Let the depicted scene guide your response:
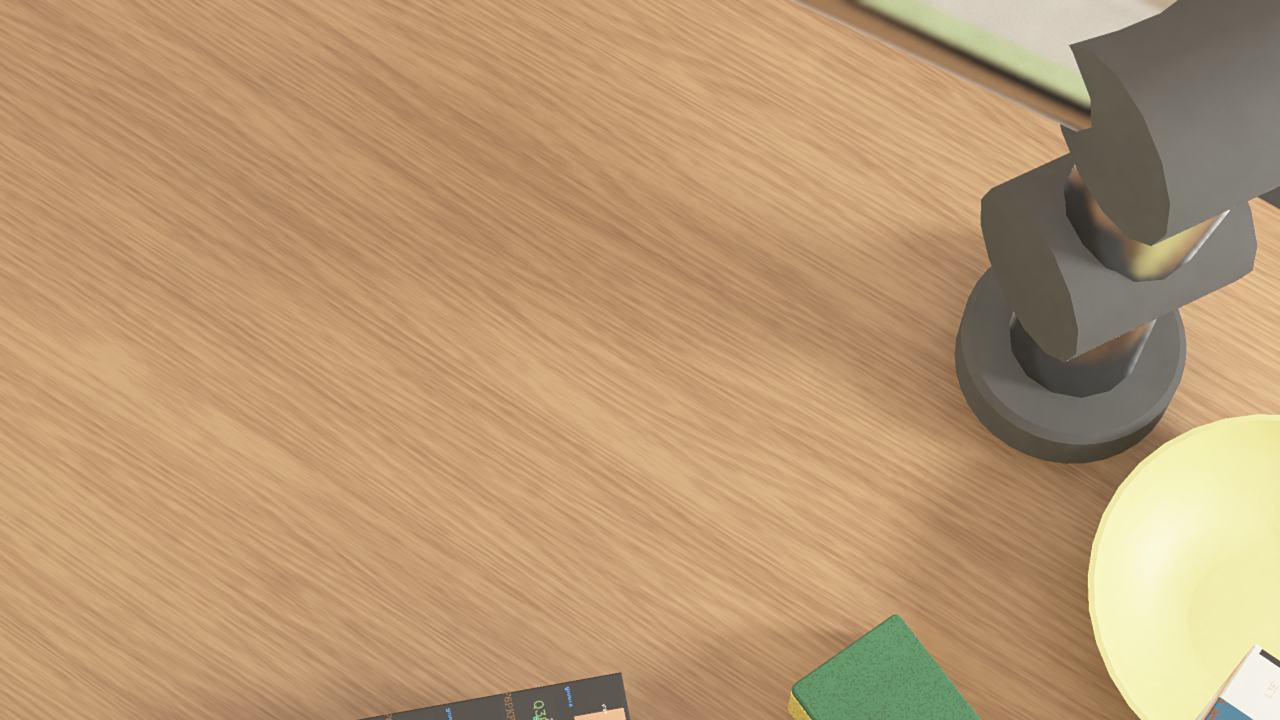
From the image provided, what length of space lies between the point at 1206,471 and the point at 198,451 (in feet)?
1.666

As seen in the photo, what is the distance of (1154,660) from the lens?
1.240 metres

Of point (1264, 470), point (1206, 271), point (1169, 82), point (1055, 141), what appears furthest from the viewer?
point (1055, 141)

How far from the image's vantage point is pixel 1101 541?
48.32 inches

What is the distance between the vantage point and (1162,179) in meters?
0.977

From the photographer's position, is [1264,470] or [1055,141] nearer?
[1264,470]

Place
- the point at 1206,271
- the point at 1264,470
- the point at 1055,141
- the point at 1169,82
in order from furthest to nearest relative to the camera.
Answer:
the point at 1055,141
the point at 1264,470
the point at 1206,271
the point at 1169,82

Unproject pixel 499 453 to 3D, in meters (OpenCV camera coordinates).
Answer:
(-0.072, 0.048, 1.292)

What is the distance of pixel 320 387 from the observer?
1305 mm

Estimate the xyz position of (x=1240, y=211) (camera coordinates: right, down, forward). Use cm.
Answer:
(27.0, -6.7, 113.9)

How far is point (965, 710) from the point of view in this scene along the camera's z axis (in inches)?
47.29

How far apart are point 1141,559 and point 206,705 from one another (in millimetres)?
466

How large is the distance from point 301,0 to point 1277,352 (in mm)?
558

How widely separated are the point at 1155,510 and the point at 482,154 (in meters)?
0.400

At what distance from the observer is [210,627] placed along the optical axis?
1255 mm

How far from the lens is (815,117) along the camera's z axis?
4.489 feet

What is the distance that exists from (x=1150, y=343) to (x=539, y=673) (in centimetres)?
34.9

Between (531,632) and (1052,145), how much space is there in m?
0.387

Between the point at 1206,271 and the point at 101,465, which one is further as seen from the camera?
the point at 101,465

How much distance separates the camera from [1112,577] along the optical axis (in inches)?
48.85

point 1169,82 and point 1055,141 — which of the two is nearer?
point 1169,82

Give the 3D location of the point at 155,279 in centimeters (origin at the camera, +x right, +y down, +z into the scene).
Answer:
(-25.4, -4.2, 132.9)

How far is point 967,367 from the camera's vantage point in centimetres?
127.7
